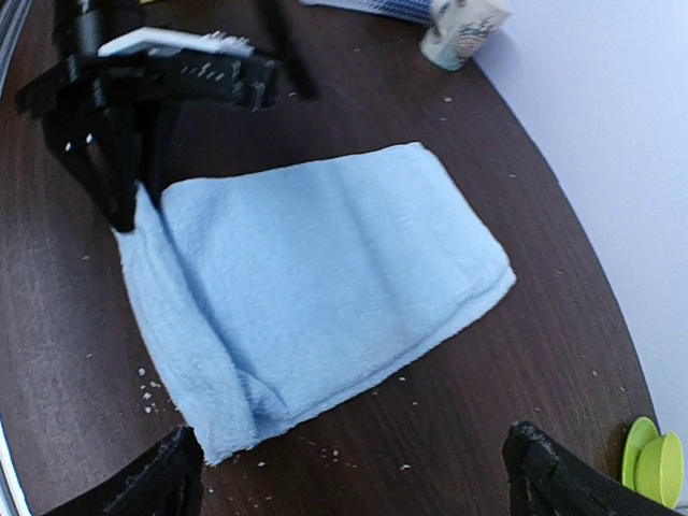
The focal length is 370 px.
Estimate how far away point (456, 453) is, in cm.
25.1
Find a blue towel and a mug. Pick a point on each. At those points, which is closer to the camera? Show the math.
Blue towel: at (285, 287), depth ≈ 23.9 cm
Mug: at (462, 22), depth ≈ 42.7 cm
Depths: 23.9 < 42.7
Closer: blue towel
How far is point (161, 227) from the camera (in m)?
0.202
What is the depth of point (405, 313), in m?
0.267
